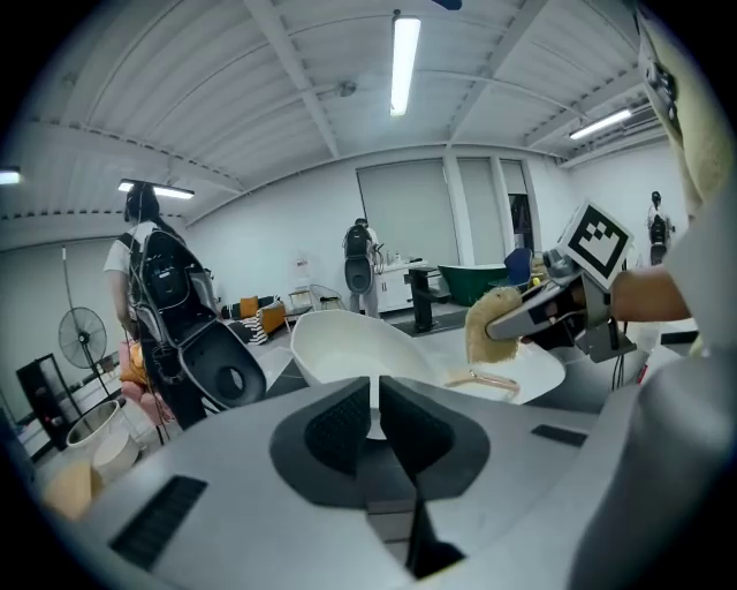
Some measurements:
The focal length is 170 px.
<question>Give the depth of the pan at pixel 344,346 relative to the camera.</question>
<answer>Approximately 40.8 cm.</answer>
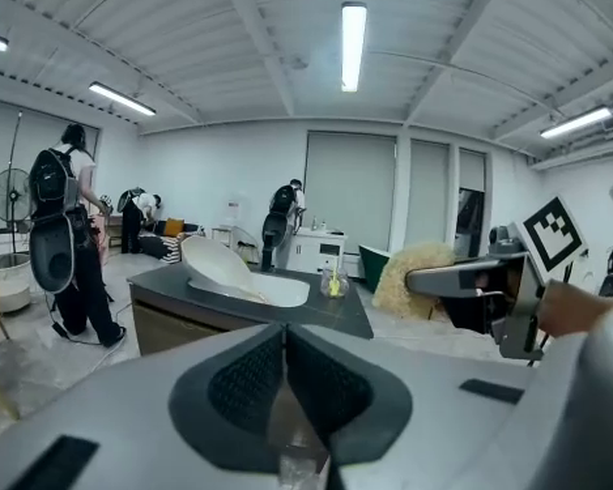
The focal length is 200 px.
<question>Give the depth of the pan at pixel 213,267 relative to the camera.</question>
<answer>Approximately 79.2 cm.</answer>
